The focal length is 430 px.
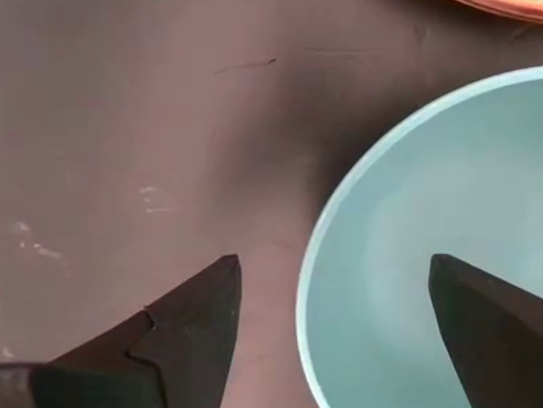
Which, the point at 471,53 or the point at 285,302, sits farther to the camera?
the point at 285,302

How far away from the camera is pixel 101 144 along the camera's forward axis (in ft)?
0.657

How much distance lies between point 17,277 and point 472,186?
0.745 feet

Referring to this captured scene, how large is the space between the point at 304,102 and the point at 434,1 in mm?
67

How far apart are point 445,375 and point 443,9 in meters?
0.161

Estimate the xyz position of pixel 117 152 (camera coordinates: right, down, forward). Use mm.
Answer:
(-70, -24, 200)

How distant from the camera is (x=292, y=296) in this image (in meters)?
0.212

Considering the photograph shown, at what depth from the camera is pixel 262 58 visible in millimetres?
183

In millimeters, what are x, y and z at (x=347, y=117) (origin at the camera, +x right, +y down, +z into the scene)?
(34, -38, 186)

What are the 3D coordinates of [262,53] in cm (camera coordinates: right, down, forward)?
(-0.4, -6.4, 18.2)

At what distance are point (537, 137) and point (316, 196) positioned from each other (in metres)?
0.096

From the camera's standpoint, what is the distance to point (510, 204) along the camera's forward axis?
0.188 metres

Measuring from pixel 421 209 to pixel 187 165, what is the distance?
0.360 ft

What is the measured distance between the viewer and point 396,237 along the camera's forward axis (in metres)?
0.197

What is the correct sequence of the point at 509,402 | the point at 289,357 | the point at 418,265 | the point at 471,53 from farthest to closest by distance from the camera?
1. the point at 289,357
2. the point at 418,265
3. the point at 471,53
4. the point at 509,402

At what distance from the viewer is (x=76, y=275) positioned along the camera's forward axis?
0.721 feet

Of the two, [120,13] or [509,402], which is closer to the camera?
[509,402]

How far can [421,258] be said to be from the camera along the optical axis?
0.199 metres

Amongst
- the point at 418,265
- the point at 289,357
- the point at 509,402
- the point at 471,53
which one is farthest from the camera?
the point at 289,357

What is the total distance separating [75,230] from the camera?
21.3 cm

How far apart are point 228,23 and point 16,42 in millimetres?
94

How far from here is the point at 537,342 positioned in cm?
6.3
